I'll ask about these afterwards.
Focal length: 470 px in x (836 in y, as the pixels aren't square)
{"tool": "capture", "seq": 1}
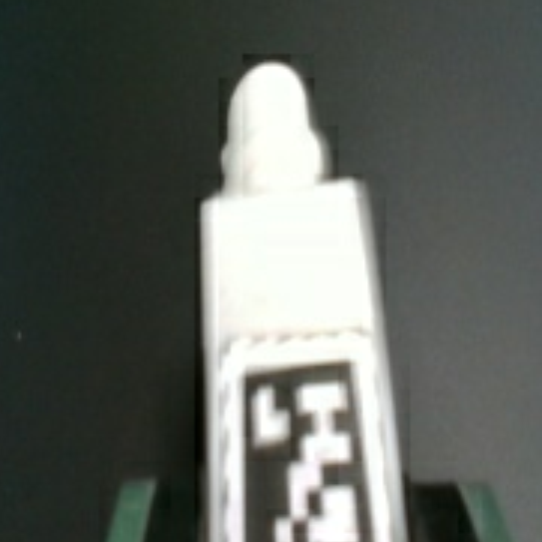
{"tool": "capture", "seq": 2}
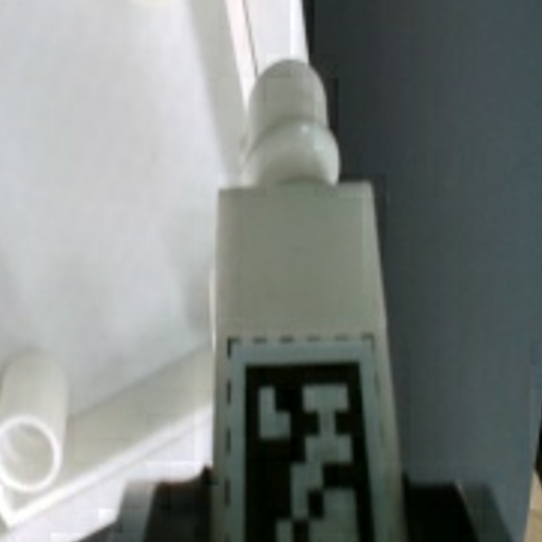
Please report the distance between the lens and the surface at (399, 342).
about 29.8 cm
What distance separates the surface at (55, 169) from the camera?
about 21.6 cm
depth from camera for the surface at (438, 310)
about 29.4 cm
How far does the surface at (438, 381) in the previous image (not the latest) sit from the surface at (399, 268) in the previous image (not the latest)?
about 1.9 cm
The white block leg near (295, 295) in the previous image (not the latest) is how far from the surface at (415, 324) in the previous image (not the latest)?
about 4.5 cm
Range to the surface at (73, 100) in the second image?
about 20.6 cm
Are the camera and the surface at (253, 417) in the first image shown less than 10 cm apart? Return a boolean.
true
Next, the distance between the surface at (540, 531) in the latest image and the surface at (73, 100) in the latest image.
about 183.1 cm
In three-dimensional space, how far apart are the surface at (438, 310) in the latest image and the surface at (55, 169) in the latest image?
about 22.0 cm
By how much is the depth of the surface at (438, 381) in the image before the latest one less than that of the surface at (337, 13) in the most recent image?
10.2 cm
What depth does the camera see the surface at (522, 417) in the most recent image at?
about 35.1 cm
